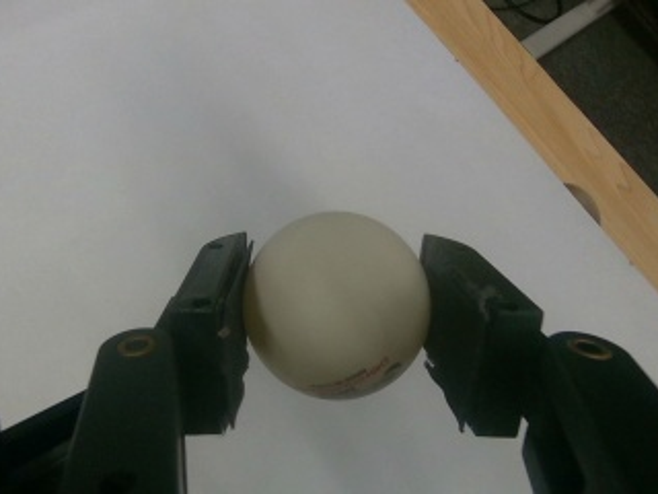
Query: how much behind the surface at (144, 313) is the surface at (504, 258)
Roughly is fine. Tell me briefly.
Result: Roughly 9 cm farther from the camera.
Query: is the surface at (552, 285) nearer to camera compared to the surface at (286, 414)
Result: nope
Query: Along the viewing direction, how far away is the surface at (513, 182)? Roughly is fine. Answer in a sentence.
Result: Its depth is about 34 cm.
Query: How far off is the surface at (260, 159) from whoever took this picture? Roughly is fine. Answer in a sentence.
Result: I'd say 28 cm.
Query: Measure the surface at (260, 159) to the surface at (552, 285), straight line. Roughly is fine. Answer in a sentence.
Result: The distance is about 22 cm.
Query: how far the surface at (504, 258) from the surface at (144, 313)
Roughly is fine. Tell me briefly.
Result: 24 cm
